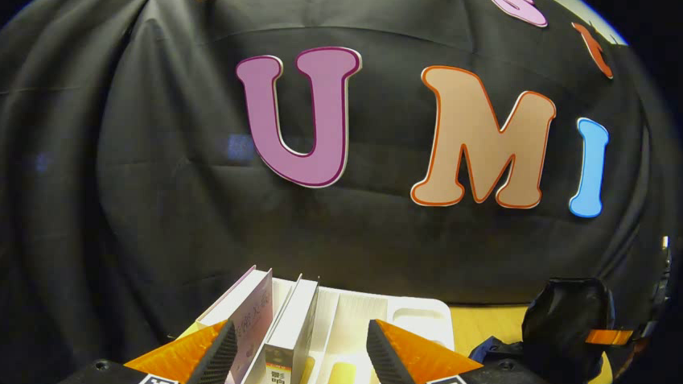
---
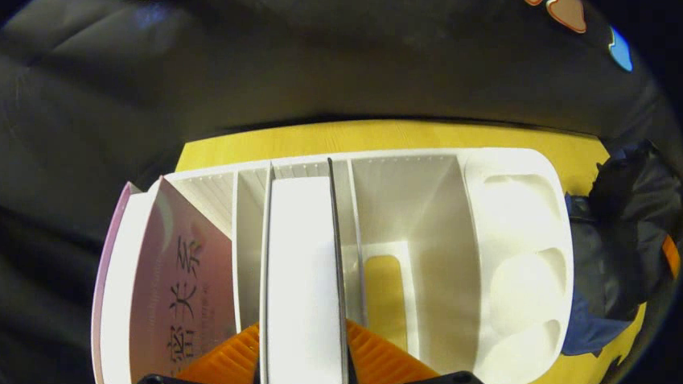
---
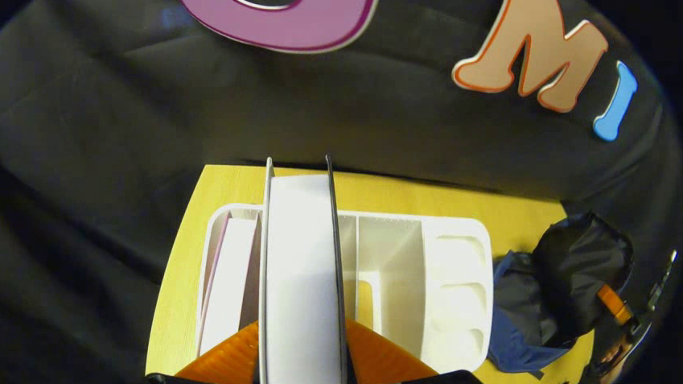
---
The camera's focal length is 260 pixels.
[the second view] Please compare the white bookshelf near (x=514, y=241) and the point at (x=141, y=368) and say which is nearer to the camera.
point at (x=141, y=368)

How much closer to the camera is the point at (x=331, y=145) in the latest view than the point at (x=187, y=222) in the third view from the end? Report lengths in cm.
10

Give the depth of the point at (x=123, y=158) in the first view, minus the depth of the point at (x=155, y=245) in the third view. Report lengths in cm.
-7

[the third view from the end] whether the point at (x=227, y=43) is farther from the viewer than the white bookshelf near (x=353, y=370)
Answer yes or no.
yes

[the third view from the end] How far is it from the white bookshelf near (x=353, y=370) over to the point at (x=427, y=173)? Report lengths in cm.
43

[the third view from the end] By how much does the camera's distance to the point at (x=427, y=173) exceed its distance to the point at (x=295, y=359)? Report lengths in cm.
27

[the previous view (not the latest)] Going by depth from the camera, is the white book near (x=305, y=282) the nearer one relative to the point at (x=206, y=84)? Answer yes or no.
yes

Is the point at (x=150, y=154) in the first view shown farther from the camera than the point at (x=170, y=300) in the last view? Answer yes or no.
yes

